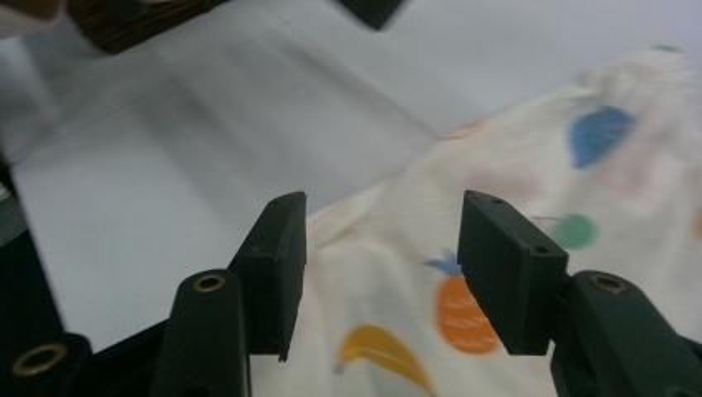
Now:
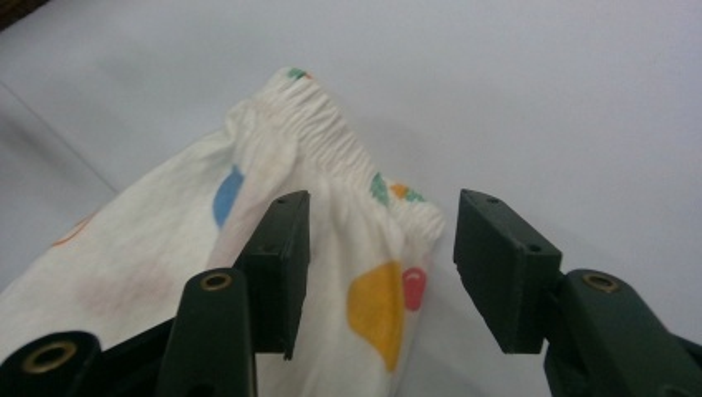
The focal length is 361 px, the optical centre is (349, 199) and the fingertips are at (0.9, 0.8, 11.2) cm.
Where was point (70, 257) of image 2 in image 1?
[465, 149]
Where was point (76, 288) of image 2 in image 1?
[469, 172]
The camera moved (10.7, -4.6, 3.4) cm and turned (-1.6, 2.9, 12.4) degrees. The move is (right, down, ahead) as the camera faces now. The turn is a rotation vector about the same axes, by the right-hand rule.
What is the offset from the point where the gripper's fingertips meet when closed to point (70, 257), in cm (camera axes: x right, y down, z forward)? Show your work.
Same point in image 1: (465, 149)
Lens distortion: small
Corrected for the turn = (465, 149) rotated by (1.6, -2.9, -12.4) degrees = (432, 118)
Shift in x = 432 - 70 = 362 px
Pixels from centre = 432 - 349 = 83 px
Depth = (focal length * move right - pixels from centre * move ahead) / shift = (361 * 10.7 - 83 * 3.4) / 362 = (3862.7 - 282.2) / 362 = 3580.5 / 362 = 9.9 cm
Right of the camera = (x - centre x) * depth / focal length = (70 - 349) * 9.9 / 361 = -7.7 cm
Down from the camera = (y - centre y) * depth / focal length = (257 - 199) * 9.9 / 361 = 1.6 cm
From the fingertips = (right, down, depth) - fingertips = (-7.7, 1.6, 9.9) - (0.9, 0.8, 11.2) = (-8.6, 0.8, -1.3) cm
If I closed now, would that point be between the fingertips? no
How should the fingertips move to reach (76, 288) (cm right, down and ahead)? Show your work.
Same point in image 1: (469, 172)
Lens distortion: small
Corrected for the turn = (469, 172) rotated by (1.6, -2.9, -12.4) degrees = (440, 139)
Shift in x = 440 - 76 = 364 px
Pixels from centre = 440 - 349 = 91 px
Depth = (focal length * move right - pixels from centre * move ahead) / shift = (361 * 10.7 - 91 * 3.4) / 364 = (3862.7 - 309.4) / 364 = 3553.3 / 364 = 9.8 cm
Right of the camera ~ -7.5 cm
Down from the camera ~ 2.5 cm
From the fingertips = (right, down, depth) - fingertips = (-7.5, 2.5, 9.8) - (0.9, 0.8, 11.2) = (-8.4, 1.7, -1.4) cm
If I closed now, would that point be between the fingertips? no
